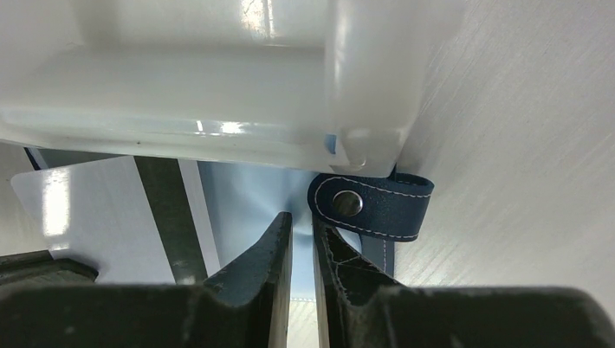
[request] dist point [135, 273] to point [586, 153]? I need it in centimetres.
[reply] 16.3
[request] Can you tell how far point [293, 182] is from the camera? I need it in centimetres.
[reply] 13.8
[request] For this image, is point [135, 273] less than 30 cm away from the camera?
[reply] Yes
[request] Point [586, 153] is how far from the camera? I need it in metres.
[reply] 0.118
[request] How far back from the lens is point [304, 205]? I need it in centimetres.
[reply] 14.4
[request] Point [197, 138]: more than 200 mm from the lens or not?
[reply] No
